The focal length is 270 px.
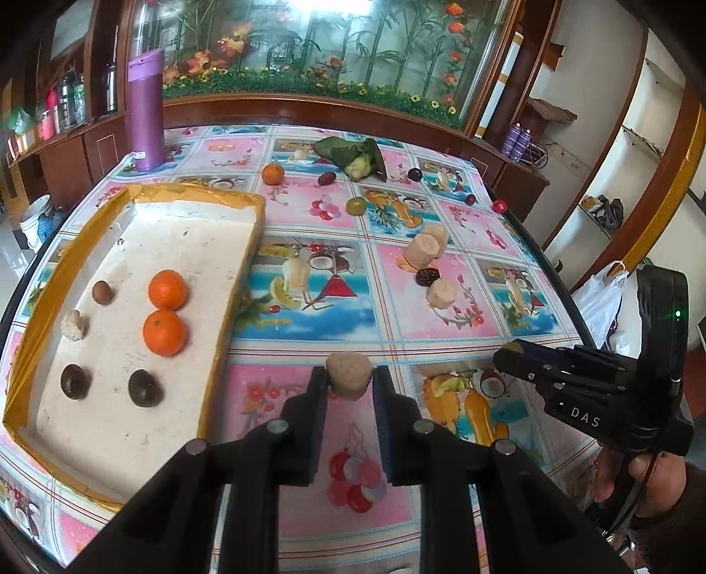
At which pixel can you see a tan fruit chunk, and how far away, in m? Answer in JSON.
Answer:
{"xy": [348, 375], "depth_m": 0.117}

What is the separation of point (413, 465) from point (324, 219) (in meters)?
0.296

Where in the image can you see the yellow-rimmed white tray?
[240,260]

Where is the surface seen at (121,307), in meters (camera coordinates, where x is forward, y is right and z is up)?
(0.182, -0.205, -0.003)

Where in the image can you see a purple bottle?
(146, 110)

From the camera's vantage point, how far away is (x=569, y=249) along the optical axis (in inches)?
42.26

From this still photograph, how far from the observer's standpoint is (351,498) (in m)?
0.143

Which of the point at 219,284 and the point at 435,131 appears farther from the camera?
the point at 435,131

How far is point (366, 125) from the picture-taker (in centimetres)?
107.1

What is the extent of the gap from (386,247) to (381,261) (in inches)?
1.12

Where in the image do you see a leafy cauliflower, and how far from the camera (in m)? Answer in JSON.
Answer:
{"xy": [360, 159], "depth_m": 0.384}

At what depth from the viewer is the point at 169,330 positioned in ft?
0.526

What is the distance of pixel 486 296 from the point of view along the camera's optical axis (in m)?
0.300

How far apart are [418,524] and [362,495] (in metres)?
0.047

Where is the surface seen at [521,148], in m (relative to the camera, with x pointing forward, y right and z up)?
(1.064, 0.935, 0.841)

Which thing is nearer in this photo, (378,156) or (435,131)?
(378,156)

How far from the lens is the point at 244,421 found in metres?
0.162

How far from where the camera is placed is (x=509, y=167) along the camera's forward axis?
112.6 cm

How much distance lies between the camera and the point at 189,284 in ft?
0.708

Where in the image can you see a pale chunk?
(73, 325)

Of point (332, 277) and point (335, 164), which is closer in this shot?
point (332, 277)

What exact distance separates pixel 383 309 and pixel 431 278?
2.67 inches
